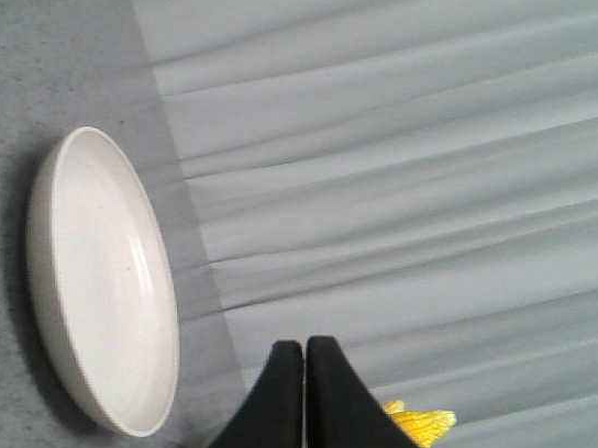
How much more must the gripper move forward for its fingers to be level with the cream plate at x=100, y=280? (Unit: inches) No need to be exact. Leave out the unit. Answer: 9
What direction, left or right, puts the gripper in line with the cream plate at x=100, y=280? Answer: left
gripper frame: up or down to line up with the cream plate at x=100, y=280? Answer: down
